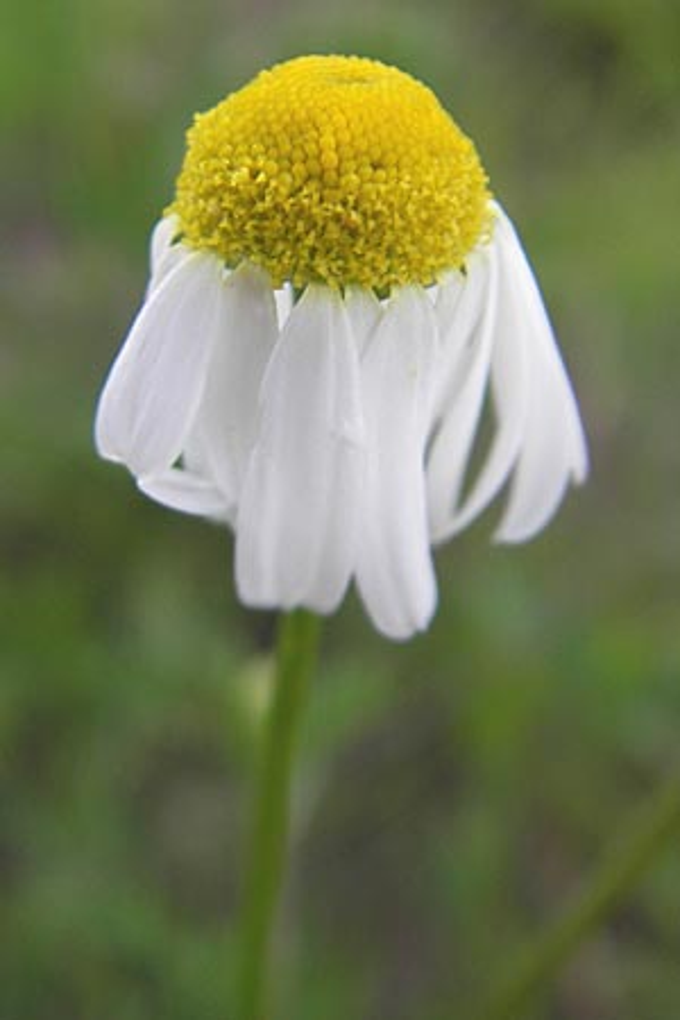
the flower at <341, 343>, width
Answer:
0.5 inches
